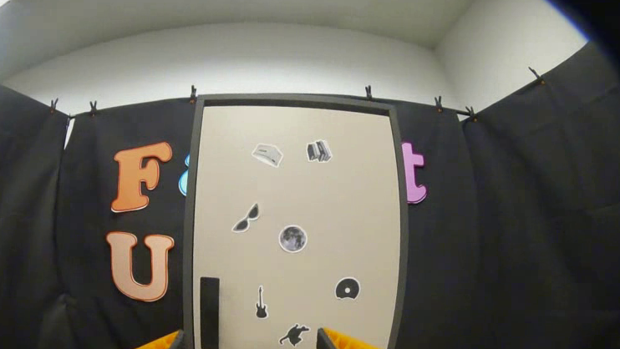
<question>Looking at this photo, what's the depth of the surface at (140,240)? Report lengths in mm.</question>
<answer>902mm</answer>
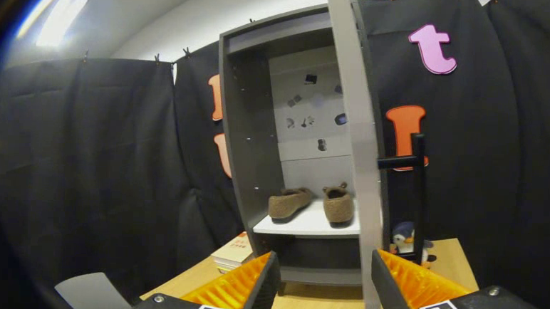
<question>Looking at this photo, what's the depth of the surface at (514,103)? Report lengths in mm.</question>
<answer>524mm</answer>
